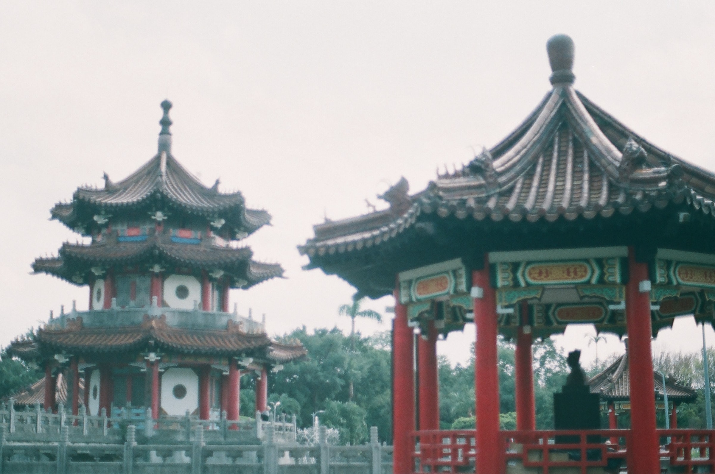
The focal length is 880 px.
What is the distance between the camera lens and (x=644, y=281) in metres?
11.2

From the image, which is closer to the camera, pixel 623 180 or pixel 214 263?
pixel 623 180

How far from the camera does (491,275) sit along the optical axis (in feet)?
38.3

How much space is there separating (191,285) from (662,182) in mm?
33555

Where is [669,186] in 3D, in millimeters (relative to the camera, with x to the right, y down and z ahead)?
(3646, -589, 10242)

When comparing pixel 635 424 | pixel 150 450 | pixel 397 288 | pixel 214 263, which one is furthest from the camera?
pixel 214 263

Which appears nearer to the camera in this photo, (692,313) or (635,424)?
(635,424)

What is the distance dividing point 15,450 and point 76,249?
48.2ft

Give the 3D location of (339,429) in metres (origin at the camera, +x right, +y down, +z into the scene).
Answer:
(-1.34, 14.04, 63.97)

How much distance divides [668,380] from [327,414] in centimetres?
2810

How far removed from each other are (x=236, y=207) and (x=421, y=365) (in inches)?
1167

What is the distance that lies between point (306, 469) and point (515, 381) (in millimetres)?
13691

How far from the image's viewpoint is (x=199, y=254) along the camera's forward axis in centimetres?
4122

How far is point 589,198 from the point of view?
1120 centimetres

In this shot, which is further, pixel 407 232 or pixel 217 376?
pixel 217 376

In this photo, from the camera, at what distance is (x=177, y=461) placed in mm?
32312

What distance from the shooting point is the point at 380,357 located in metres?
75.0

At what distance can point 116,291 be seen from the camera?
135 feet

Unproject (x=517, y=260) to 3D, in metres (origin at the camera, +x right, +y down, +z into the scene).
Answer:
(2.12, 0.31, 11.63)

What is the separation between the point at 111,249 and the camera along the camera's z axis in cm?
4091

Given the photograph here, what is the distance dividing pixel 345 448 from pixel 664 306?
15.0 metres

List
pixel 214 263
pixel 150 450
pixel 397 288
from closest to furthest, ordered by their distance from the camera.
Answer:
pixel 397 288 < pixel 150 450 < pixel 214 263

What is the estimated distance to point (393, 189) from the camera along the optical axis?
13.2 meters
